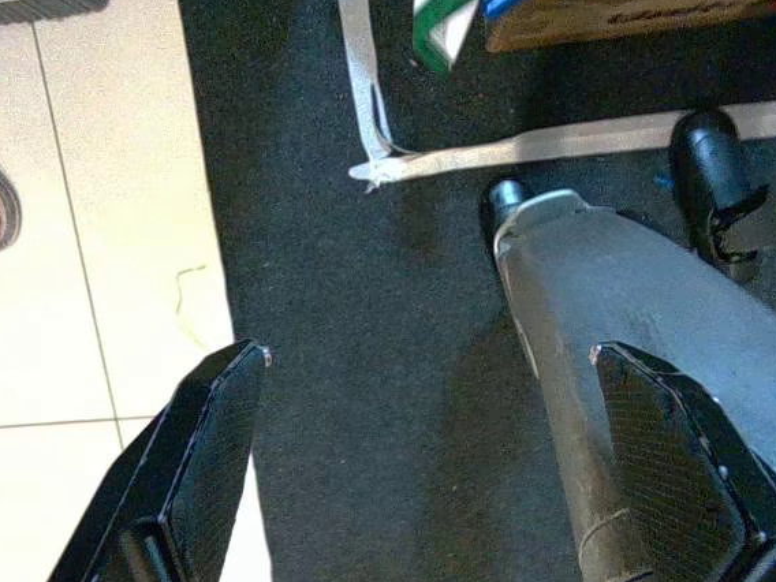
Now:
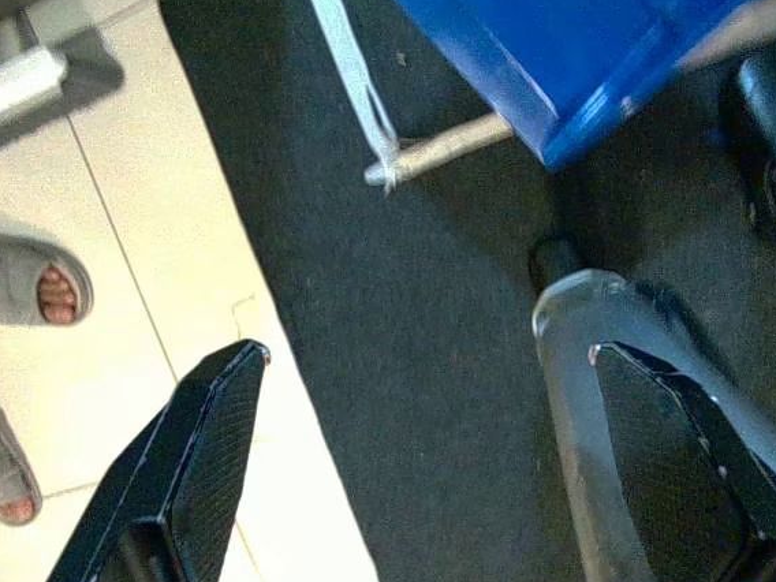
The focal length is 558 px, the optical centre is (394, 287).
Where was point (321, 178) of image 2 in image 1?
[304, 163]
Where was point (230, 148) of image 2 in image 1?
[212, 108]
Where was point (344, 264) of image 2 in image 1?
[308, 256]
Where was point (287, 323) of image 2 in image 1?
[234, 301]
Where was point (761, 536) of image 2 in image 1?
on the gripper
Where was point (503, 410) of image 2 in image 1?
[433, 431]
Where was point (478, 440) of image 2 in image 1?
[402, 456]
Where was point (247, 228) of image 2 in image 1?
[213, 196]
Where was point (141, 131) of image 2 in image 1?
[116, 64]
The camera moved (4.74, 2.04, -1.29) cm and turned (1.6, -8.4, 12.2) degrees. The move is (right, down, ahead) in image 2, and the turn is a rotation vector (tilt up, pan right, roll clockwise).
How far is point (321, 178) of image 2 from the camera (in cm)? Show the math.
Same point in image 1: (304, 163)
Lens distortion: small
Without the rotation = (304, 163) rotated by (-1.6, 8.4, -12.2) degrees = (364, 194)
Disparity in x = 364 - 321 = 43 px
Pixels from centre = 364 - 394 = -30 px
Depth = (focal length * move right - pixels from centre * move ahead) / disparity = (558 * 4.74 - (-30) * (-1.29)) / 43 = (2644.92 - 38.7) / 43 = 2606.22 / 43 = 60.6 cm
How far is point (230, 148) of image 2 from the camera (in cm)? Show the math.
Same point in image 1: (212, 108)
Lens distortion: small
Without the rotation = (212, 108) rotated by (-1.6, 8.4, -12.2) degrees = (269, 164)
Disparity in x = 269 - 230 = 39 px
Pixels from centre = 269 - 394 = -125 px
Depth = (focal length * move right - pixels from centre * move ahead) / disparity = (558 * 4.74 - (-125) * (-1.29)) / 39 = (2644.92 - 161.25) / 39 = 2483.67 / 39 = 63.7 cm
